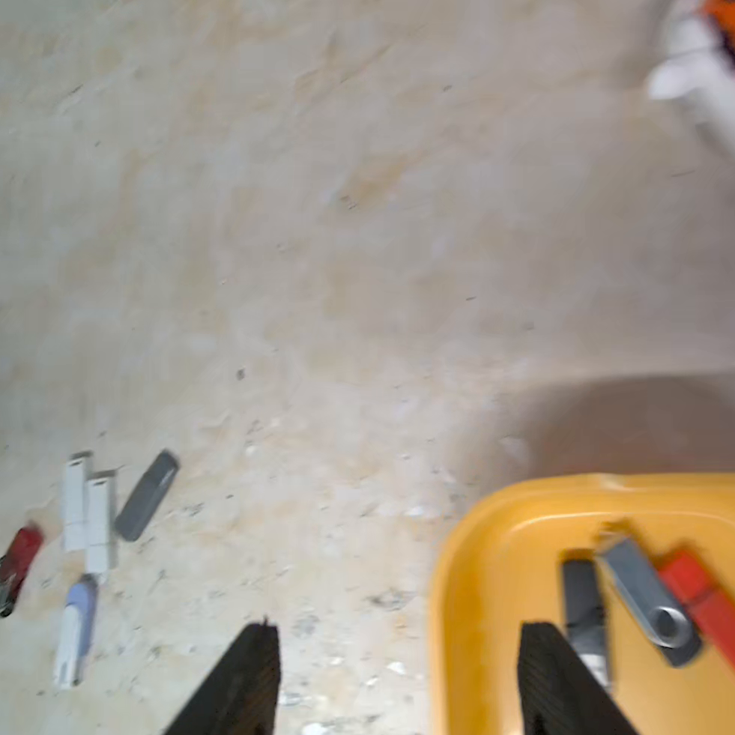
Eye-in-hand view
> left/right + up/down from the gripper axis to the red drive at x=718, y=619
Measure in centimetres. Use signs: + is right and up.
[+14.7, -10.3]
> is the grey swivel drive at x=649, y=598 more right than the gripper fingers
Yes.
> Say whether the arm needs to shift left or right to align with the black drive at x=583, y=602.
right
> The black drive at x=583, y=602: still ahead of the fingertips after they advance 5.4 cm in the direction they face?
Yes.
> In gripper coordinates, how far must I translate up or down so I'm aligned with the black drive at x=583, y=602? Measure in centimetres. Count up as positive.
-11.1
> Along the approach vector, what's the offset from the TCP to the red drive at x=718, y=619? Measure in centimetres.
8.9
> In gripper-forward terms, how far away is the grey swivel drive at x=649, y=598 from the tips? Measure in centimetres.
9.7
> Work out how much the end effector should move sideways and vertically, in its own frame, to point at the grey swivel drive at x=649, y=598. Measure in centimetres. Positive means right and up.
[+12.0, -10.0]
